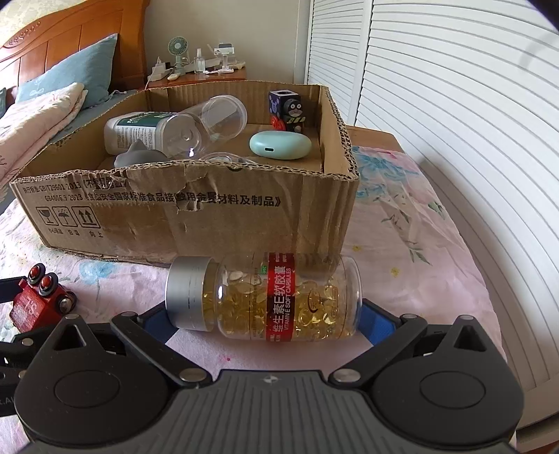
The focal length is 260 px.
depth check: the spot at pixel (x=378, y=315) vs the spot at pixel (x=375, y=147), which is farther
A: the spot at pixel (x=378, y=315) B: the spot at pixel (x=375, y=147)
B
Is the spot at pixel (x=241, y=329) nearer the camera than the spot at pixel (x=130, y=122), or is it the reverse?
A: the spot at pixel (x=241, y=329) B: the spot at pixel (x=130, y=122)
A
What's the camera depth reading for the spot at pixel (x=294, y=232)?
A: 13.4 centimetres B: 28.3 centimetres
A
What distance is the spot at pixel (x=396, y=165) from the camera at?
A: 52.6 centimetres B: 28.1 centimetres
B
